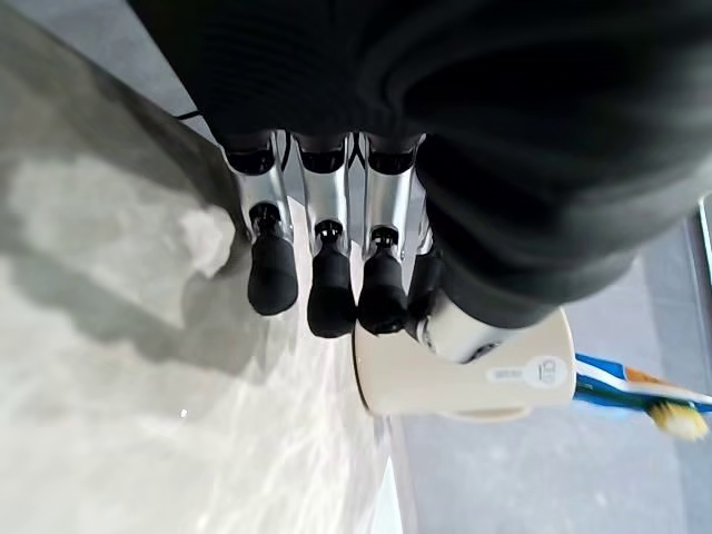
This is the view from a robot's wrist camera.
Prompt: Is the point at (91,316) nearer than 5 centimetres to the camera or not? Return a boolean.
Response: false

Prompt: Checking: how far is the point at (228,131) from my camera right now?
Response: Its depth is about 8.6 centimetres.

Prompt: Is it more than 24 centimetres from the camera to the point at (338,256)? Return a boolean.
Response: false

